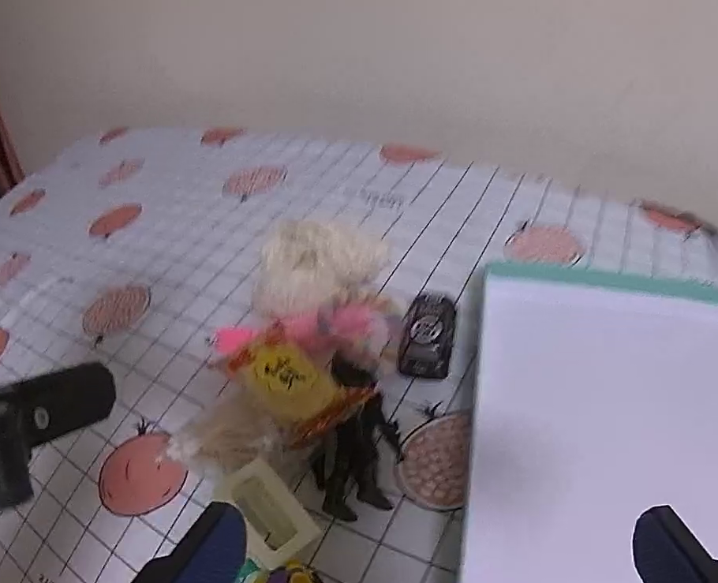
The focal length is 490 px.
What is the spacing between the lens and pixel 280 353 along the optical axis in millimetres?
280

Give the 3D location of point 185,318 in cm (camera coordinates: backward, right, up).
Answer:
(-38.2, -14.4, -1.8)

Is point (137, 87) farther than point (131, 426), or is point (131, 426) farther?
point (137, 87)

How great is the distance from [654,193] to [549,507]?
0.370 meters

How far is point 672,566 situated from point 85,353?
426mm

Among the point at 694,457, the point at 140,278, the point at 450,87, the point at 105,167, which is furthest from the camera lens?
the point at 105,167

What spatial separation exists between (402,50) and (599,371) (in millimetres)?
396

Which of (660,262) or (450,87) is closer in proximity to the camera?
(660,262)

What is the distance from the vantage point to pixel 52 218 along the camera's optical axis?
0.586 m

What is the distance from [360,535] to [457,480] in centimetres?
6.2

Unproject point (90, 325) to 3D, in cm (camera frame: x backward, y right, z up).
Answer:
(-39.6, -24.8, -2.1)

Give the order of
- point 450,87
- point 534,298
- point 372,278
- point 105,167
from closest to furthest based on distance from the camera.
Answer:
point 534,298
point 372,278
point 450,87
point 105,167

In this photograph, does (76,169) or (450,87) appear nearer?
(450,87)

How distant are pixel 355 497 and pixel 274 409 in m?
0.067

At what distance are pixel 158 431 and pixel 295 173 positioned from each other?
0.328 m

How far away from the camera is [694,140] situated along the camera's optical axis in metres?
0.384

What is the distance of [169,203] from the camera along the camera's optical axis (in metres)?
0.535

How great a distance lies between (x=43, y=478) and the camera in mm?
284

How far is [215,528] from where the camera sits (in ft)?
0.286

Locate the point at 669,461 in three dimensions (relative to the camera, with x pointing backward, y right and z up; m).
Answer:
(-0.231, 0.182, -0.097)

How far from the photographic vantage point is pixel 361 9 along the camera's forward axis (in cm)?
48.3

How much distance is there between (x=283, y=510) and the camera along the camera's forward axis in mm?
220

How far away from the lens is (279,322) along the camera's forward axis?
12.57 inches
